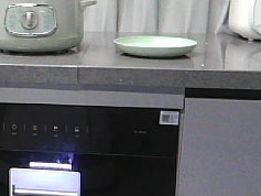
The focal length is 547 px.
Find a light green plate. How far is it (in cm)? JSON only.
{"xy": [155, 45], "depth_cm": 135.6}
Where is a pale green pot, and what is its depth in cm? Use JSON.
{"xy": [33, 22], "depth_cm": 123.4}
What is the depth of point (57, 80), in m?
1.169
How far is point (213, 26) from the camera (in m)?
1.725
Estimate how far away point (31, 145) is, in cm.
123.2
